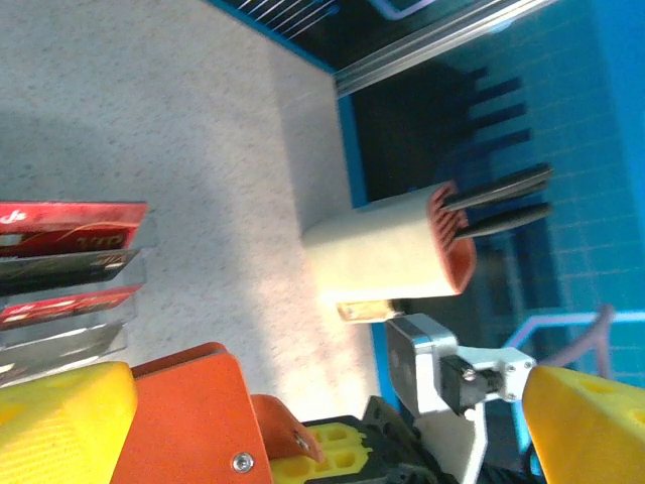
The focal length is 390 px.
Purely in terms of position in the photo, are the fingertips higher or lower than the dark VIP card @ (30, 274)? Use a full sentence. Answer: The fingertips are lower in the photo.
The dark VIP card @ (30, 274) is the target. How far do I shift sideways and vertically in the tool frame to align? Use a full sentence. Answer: Aligning the claw with the dark VIP card @ (30, 274) in gripper coordinates takes 18.2 centimeters to the left and 5.3 centimeters down.
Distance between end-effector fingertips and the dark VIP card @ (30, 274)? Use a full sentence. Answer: The straight-line distance between the gripper tips and the dark VIP card @ (30, 274) is 23.0 centimeters.
